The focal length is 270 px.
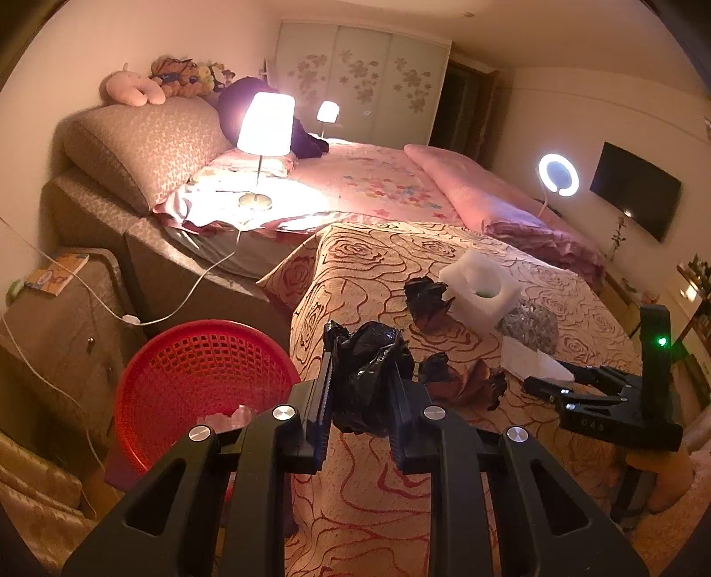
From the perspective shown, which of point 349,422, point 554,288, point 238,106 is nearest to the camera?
point 349,422

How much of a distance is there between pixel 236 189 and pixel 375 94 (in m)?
3.054

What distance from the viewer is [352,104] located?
2939mm

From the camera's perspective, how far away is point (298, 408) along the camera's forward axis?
0.083 metres

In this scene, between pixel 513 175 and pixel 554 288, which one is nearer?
pixel 554 288

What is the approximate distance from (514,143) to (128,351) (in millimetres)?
4011

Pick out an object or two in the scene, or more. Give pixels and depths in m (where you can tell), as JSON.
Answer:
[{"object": "ring light", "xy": [559, 174]}, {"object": "rose-patterned bedspread", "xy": [369, 488], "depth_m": 0.141}, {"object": "crumpled black plastic bag", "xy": [369, 377], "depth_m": 0.104}, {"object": "lit table lamp", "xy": [267, 129], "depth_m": 0.641}, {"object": "pink bed", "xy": [378, 187], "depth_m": 1.112}, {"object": "red mesh basket", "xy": [200, 377]}]

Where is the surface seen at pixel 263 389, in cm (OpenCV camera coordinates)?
(-12.0, 12.4, 33.0)

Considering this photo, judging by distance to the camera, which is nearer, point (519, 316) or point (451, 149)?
point (519, 316)

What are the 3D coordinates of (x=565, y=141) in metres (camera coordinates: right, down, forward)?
(2.138, -1.572, 1.836)

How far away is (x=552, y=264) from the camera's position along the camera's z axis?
33.50 inches

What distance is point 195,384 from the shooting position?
0.312 metres

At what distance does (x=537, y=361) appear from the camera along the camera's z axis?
24.4cm

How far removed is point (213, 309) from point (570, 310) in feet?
2.900

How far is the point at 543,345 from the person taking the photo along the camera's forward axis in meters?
0.271

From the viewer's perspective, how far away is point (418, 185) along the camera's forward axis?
125.0 centimetres

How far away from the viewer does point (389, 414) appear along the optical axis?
0.086 m

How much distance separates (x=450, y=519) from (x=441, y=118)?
4411mm
